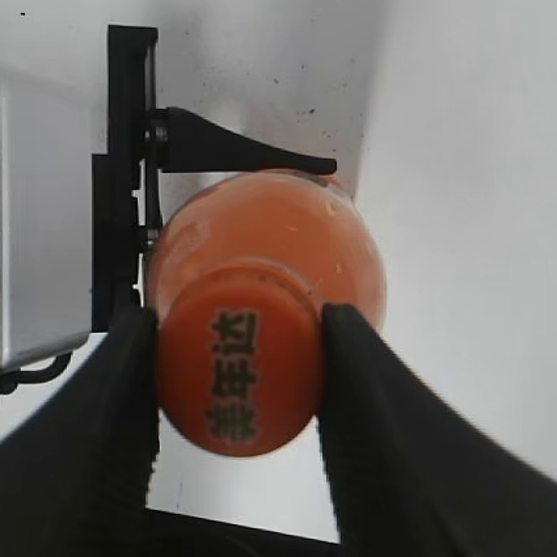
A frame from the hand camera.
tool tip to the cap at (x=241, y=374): 0.5 centimetres
